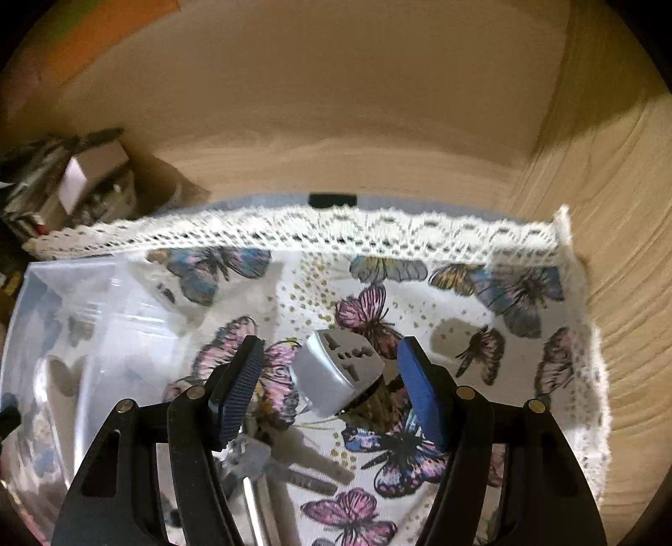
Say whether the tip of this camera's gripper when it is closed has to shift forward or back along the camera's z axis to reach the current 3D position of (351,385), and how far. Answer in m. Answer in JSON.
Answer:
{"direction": "back", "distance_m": 0.026}

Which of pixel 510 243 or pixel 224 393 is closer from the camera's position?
pixel 224 393

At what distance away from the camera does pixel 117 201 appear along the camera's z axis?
189mm

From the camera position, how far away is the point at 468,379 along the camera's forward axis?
13.6 centimetres

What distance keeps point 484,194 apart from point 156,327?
0.33m

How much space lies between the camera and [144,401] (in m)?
0.13

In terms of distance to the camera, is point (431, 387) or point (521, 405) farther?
point (521, 405)

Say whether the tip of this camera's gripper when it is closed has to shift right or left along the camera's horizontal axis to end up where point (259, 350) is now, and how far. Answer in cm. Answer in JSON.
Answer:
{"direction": "left", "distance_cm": 3.1}

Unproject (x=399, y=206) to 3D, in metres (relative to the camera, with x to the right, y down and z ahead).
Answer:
(0.050, -0.051, 0.176)

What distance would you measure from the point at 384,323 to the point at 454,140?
6.81 inches

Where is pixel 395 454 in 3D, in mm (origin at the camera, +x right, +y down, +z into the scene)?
(37, 99, 119)

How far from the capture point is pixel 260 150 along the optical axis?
219 millimetres

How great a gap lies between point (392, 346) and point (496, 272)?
98 millimetres

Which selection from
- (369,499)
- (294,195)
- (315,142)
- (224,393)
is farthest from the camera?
(294,195)

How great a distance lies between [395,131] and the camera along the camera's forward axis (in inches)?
7.63

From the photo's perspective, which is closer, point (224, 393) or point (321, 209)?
point (224, 393)

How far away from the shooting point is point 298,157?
225 millimetres

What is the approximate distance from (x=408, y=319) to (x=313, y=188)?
16.4 centimetres

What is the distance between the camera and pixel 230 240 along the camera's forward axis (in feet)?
0.62

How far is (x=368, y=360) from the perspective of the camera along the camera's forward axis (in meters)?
0.12

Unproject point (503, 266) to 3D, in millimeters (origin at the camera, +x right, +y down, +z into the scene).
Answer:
(132, -9, 165)

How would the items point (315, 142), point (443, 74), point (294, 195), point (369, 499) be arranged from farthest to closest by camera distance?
point (294, 195), point (315, 142), point (443, 74), point (369, 499)

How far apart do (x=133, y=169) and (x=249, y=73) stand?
0.17 metres

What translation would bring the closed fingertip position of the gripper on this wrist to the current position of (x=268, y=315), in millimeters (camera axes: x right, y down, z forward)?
(-41, -12, 37)

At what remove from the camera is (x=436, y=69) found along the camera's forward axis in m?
0.14

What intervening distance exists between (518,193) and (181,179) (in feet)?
1.20

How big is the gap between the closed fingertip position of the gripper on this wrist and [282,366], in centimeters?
3.9
